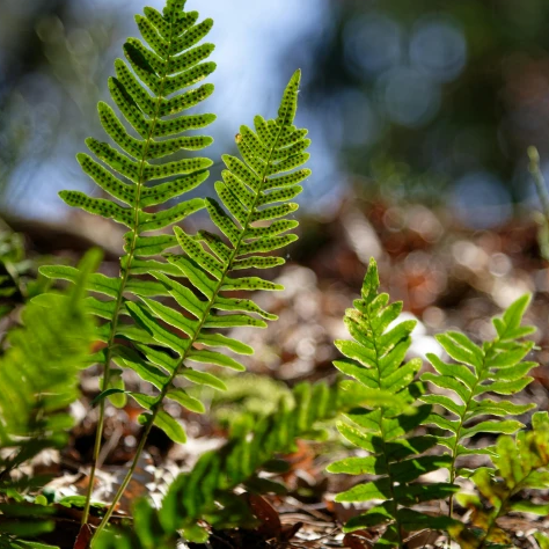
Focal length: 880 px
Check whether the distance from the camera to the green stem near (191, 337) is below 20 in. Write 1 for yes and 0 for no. 1
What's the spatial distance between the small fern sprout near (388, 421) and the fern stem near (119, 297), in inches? About 5 in
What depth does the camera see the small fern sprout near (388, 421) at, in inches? About 14 in
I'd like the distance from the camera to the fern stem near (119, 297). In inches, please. About 16 in
